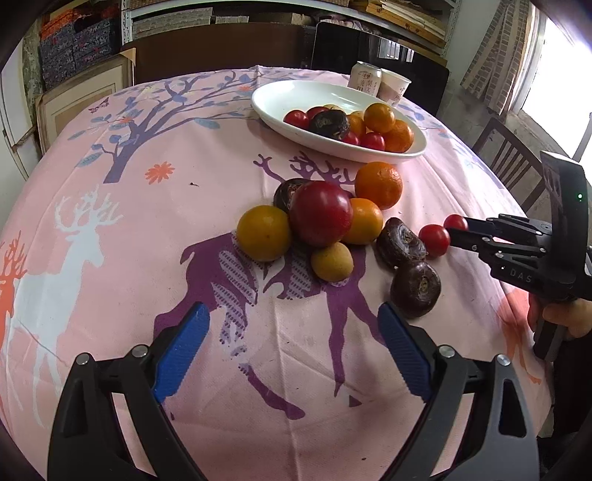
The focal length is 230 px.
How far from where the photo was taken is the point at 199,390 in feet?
0.334

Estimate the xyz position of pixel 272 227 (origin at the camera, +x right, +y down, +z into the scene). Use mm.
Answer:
(-12, -10, 134)

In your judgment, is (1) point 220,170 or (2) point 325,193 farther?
(1) point 220,170

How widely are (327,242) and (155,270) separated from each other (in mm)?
119

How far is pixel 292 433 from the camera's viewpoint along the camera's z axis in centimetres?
9.3

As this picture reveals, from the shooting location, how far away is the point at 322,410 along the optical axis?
104 millimetres

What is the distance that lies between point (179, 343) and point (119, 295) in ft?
0.277

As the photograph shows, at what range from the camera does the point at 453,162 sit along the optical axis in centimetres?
30.4

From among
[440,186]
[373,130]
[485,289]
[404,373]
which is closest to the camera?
[404,373]

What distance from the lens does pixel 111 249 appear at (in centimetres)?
13.9

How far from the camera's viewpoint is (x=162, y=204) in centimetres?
17.1

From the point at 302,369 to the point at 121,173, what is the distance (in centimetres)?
25.1

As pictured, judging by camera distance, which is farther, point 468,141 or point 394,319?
point 468,141

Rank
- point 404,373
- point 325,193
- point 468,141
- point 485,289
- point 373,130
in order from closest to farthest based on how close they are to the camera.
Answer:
1. point 404,373
2. point 325,193
3. point 485,289
4. point 373,130
5. point 468,141

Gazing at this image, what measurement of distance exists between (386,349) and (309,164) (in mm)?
186

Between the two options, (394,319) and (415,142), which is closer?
(394,319)

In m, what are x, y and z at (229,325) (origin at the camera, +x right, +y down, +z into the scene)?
(-0.038, 0.049, 0.129)

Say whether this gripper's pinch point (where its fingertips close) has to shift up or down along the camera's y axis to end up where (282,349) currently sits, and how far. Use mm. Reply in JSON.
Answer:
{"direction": "down", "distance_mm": 28}

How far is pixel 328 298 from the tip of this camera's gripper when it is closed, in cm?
3.0

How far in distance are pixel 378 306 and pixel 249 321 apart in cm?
8.9

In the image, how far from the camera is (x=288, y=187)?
17.2cm

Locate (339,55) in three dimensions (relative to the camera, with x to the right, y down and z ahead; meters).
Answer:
(0.230, -0.923, 0.815)

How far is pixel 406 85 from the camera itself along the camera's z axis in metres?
0.349

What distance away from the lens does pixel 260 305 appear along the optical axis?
0.457 feet

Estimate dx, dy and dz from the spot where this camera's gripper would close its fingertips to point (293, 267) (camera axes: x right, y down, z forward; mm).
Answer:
(1, -18, 28)

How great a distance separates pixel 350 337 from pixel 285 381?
0.050 m

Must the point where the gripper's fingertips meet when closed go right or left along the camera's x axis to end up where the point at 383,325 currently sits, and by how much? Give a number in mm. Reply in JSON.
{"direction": "right", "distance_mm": 48}
